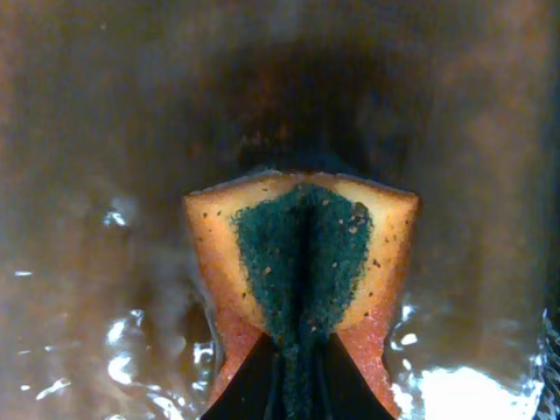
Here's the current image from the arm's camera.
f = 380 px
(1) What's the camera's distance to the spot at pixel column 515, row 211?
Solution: 9.8 centimeters
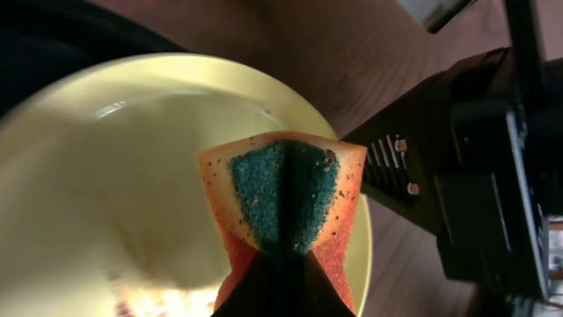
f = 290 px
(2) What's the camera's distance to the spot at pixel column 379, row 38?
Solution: 29.1 centimeters
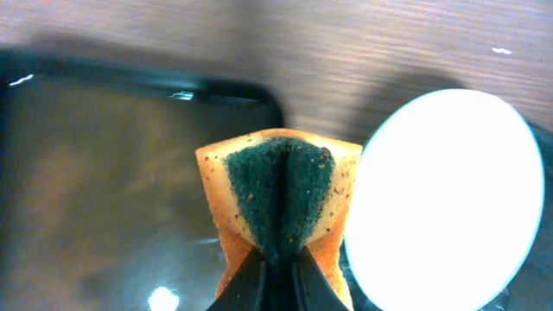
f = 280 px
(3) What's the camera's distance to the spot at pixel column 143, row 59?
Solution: 20.1 centimeters
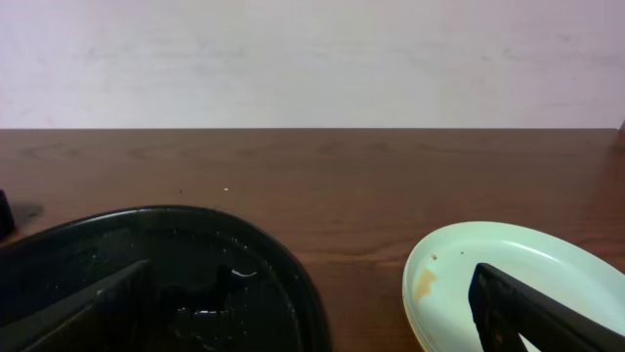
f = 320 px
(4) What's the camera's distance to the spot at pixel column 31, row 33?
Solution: 54.5 centimeters
